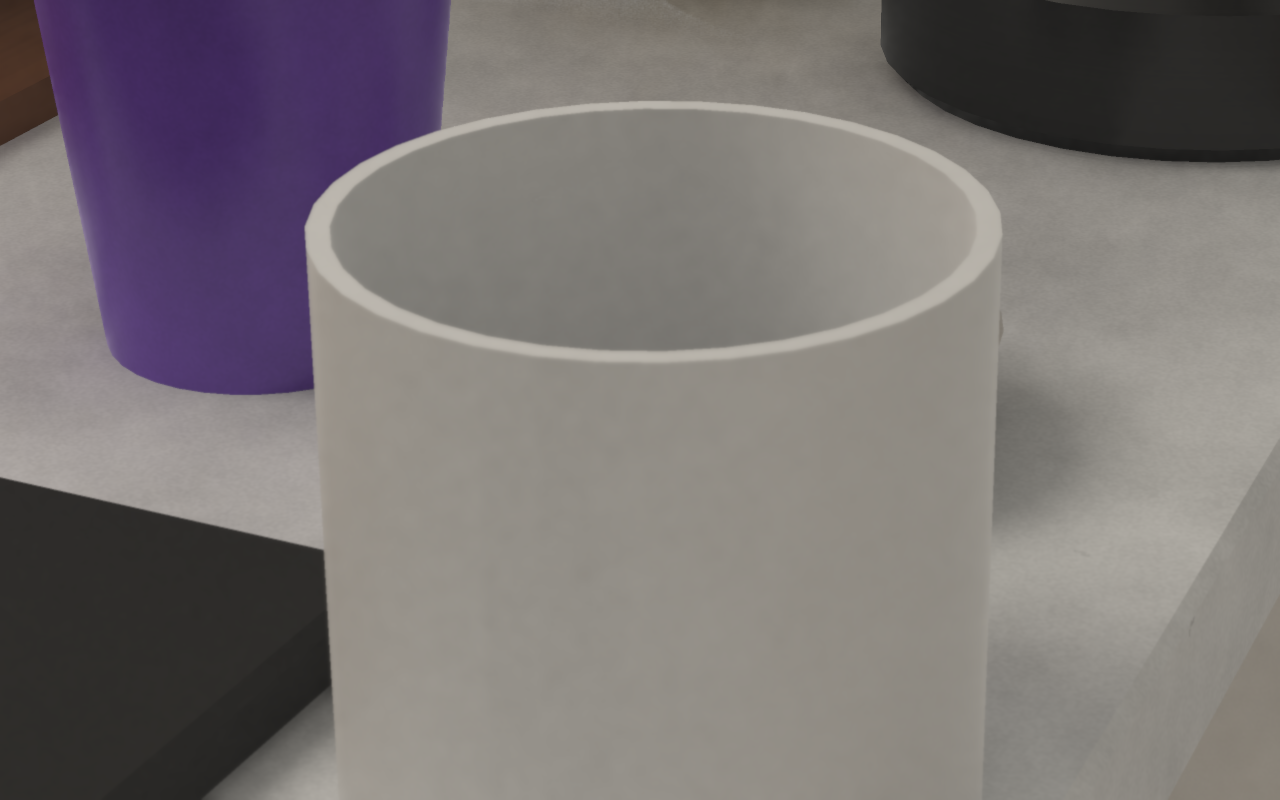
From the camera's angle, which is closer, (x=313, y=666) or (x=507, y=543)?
(x=507, y=543)

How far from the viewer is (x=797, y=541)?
1.248 feet

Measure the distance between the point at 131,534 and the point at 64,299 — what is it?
4.68 inches

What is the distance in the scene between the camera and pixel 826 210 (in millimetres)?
440

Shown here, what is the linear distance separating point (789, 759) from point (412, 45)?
0.601 feet

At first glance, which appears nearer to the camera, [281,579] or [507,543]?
[507,543]

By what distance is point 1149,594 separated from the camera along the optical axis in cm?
48.5

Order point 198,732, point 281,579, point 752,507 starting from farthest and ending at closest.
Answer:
point 281,579, point 198,732, point 752,507

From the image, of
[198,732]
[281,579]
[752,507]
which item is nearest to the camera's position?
[752,507]

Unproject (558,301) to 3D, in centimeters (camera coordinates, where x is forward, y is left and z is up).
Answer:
(45.1, 1.1, 1.3)

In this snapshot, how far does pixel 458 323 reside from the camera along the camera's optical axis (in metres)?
0.444

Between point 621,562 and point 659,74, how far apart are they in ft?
1.074

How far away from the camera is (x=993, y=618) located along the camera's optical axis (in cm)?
47.9

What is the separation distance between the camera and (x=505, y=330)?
0.449 m

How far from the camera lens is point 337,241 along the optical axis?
41.2 centimetres

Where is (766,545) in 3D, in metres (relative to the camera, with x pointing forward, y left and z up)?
(0.379, -0.014, -0.017)

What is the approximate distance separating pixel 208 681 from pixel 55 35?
5.46 inches

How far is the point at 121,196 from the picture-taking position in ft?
1.770

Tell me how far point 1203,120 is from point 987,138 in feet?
0.146

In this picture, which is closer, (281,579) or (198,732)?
(198,732)

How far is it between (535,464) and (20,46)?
13.51 inches

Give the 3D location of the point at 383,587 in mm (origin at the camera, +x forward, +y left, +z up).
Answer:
(397, 31, -22)

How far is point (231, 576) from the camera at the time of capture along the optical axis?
46.8 centimetres
